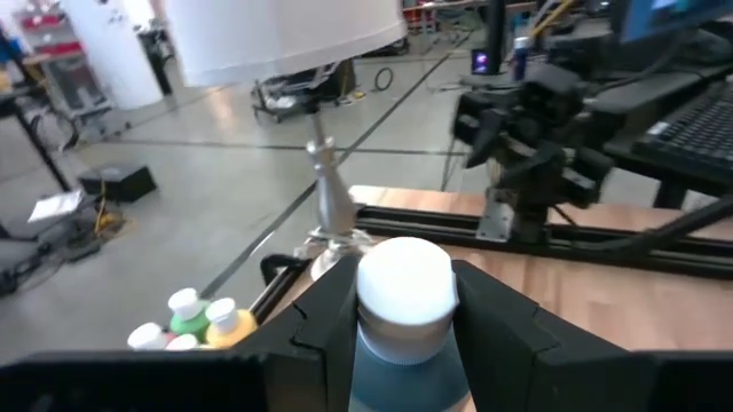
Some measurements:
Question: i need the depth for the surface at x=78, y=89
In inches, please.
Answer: 172.1 inches

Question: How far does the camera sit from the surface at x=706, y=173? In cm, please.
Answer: 61.0 centimetres

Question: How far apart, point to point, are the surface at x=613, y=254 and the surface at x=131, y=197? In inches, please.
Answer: 132.0 inches

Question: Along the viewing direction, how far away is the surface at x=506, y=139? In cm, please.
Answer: 43.2 centimetres

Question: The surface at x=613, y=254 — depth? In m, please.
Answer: 0.561 metres

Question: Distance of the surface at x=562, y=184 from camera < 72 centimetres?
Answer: Yep

